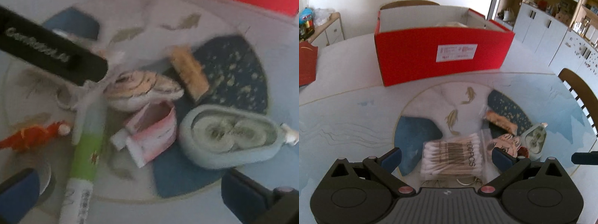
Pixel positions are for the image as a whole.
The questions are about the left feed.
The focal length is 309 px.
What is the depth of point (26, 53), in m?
0.144
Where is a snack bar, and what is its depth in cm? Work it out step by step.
Location: (188, 72)
Edge pixels: (179, 77), (201, 65)
Size in pixels = √((201 - 179)² + (77 - 65)²) = 25 px
Actual size ≈ 2.1 cm
Distance from the camera = focal length × actual size / size in pixels = 309 × 2.1 / 25 = 26.0 cm
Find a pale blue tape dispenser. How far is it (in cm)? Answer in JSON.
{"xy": [229, 137], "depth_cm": 21.5}
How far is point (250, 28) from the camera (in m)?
0.308
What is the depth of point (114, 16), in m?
0.317
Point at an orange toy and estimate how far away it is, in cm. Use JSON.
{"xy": [31, 137], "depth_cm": 20.7}
